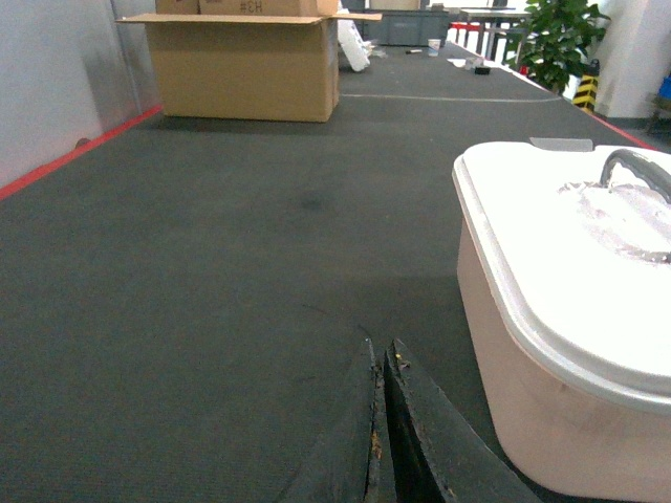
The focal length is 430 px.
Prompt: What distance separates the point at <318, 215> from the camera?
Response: about 26.3 in

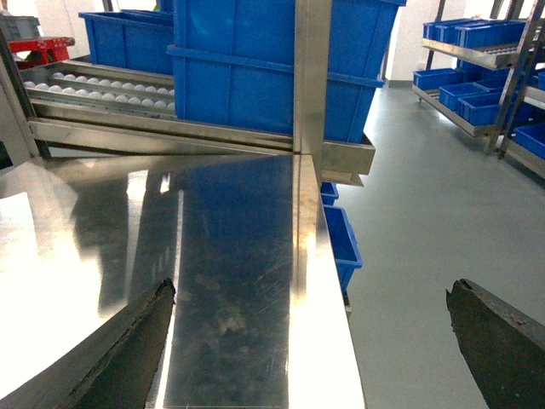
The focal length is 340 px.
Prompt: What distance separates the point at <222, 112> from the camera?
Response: about 31.7 in

